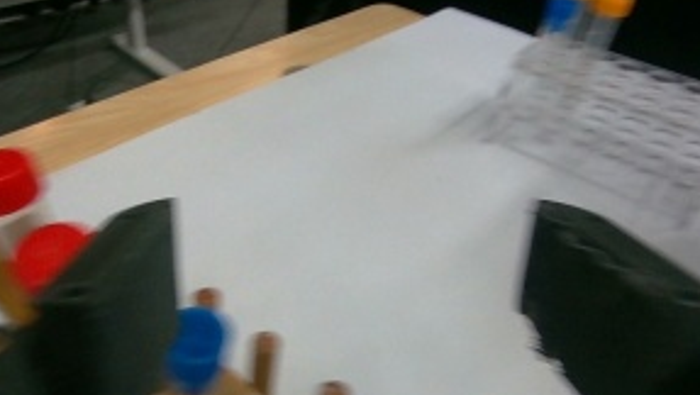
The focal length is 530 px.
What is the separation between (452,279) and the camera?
0.32 metres

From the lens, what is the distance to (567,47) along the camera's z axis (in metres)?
0.42

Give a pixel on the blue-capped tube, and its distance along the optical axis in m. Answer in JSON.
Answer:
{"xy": [196, 347], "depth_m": 0.119}

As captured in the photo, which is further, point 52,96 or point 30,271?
point 52,96

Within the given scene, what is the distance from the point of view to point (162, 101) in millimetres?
473

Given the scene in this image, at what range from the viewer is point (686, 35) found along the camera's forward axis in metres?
0.91

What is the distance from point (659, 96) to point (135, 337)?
413mm

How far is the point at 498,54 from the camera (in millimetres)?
592

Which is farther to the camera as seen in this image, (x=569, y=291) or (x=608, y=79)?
(x=608, y=79)

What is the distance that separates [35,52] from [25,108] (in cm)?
37.0

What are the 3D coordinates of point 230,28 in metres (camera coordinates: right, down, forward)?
(-0.481, -0.678, 2.111)

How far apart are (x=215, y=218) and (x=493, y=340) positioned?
17.9 centimetres

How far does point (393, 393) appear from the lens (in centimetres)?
25.4

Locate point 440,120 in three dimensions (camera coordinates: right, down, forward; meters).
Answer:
(0.076, -0.065, 0.465)

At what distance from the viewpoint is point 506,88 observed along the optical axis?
16.23 inches

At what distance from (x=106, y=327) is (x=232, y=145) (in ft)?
1.13

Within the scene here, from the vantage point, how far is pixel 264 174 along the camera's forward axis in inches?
14.74

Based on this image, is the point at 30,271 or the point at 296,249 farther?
the point at 296,249
